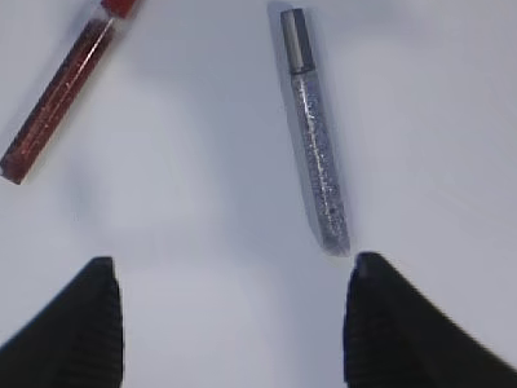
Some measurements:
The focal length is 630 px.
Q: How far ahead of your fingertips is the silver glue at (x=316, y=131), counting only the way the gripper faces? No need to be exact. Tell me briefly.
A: Something like 0.20 m.
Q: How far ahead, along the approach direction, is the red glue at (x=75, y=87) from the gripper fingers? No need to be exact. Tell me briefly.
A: 0.20 m forward.
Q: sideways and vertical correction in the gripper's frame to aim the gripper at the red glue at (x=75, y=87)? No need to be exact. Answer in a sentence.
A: To center the red glue at (x=75, y=87) on the tool axis, the gripper moves 0.07 m left and 0.03 m down.
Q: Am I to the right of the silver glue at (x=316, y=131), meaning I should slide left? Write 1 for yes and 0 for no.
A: 0
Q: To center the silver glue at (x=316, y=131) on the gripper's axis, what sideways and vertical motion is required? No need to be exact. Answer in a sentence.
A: It's 0.05 m right and 0.06 m down in the gripper's frame.
